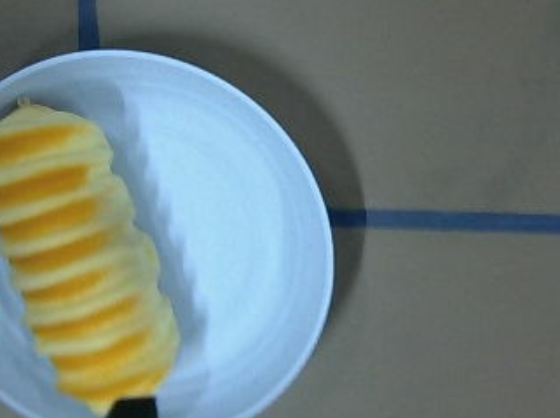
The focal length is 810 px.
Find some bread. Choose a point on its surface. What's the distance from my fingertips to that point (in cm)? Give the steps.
Where the fingertips would meet: pixel (399, 410), depth ≈ 16.0 cm
Bread: pixel (102, 323), depth ≈ 37.5 cm
Forward = object depth - fingertip depth = 37.5 - 16.0 = 21.5 cm
Right of the fingertips ≈ -12.2 cm
Down from the fingertips ≈ 3.7 cm
Distance = √(forward² + right² + down²) = √(21.5² + (-12.2)² + 3.7²) = 25.0 cm
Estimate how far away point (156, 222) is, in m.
0.410
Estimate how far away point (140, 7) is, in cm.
39.0
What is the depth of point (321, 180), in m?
0.401
